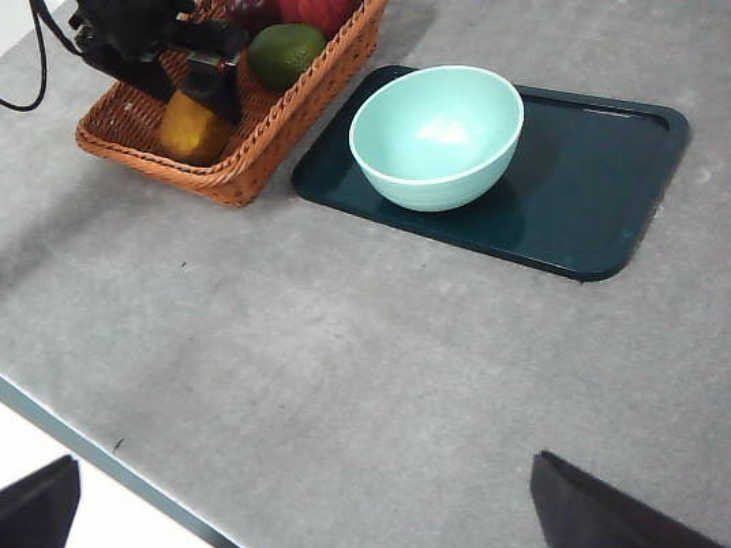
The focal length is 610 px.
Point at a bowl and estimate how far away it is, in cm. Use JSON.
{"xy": [435, 135], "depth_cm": 48.3}
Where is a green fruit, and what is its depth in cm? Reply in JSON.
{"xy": [284, 51], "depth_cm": 53.4}
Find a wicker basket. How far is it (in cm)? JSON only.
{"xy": [117, 130], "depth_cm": 57.3}
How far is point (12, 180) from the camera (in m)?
0.64
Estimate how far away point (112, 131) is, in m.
0.57
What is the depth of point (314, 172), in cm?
52.2
